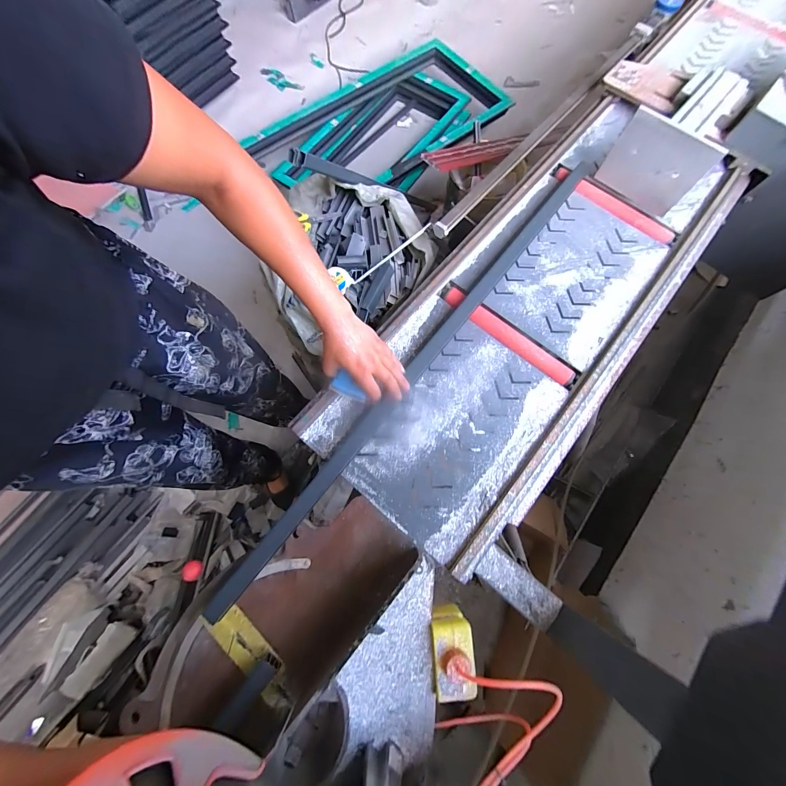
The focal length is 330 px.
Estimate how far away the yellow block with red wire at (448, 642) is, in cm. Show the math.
Endpoints: (449, 603), (457, 702)
Real size ≈ 15.5 cm
Size in the image = √((457 - 449)² + (702 - 603)²) = 99 px
Distance = focal length × real size / size in the image = 330 × 15.5 / 99 = 51.7 cm
